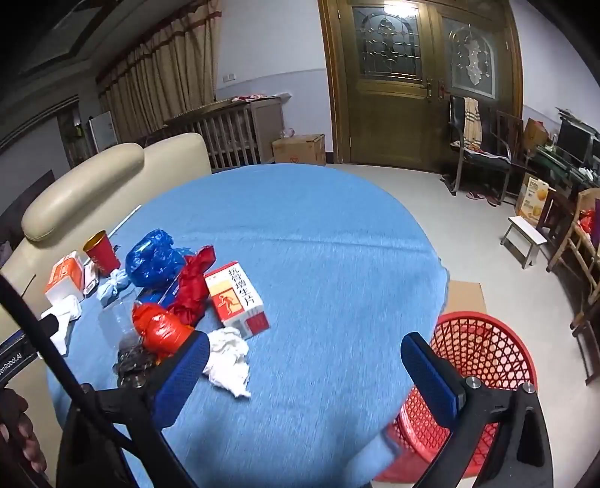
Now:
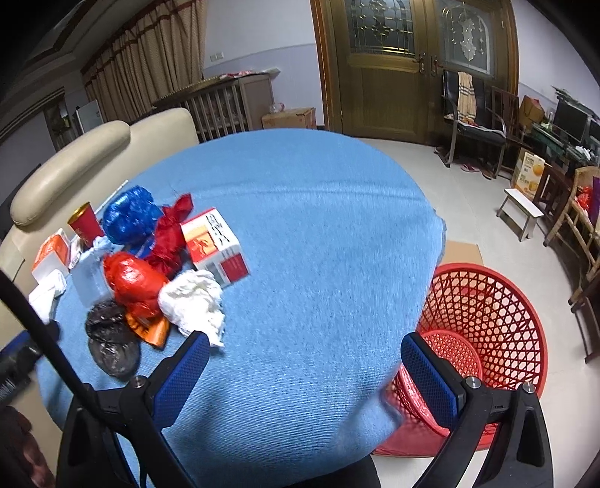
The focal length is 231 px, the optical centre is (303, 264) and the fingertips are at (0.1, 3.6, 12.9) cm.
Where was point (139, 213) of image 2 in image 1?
[162, 261]
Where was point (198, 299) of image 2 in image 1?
[227, 354]
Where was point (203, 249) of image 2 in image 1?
[229, 306]
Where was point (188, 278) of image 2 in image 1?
[219, 338]
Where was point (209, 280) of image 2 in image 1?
[237, 338]
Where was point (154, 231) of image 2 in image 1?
[177, 278]
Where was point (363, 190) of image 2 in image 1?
[375, 242]
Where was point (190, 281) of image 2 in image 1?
[220, 340]
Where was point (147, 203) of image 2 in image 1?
[169, 249]
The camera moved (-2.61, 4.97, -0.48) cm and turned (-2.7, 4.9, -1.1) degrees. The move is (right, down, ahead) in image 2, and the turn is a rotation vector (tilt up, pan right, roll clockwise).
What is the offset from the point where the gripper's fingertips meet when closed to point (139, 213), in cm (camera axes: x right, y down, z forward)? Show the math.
Match in image 1: (162, 261)
Lens distortion: too large to triangulate
Depth ≈ 22.1 cm
Right of the camera ≈ -19.6 cm
Down from the camera ≈ -6.1 cm
From the fingertips = (right, down, depth) − fingertips = (-19.6, -6.1, 22.1) − (0.1, 3.6, 12.9) = (-19.7, -9.7, 9.2) cm
Between the fingers? no
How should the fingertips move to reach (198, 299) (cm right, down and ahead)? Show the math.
Match in image 1: (227, 354)
Lens distortion: too large to triangulate
Depth ≈ 17.7 cm
Right of the camera ≈ -8.8 cm
Down from the camera ≈ 2.9 cm
From the fingertips = (right, down, depth) − fingertips = (-8.8, 2.9, 17.7) − (0.1, 3.6, 12.9) = (-8.9, -0.7, 4.8) cm
Between the fingers? no
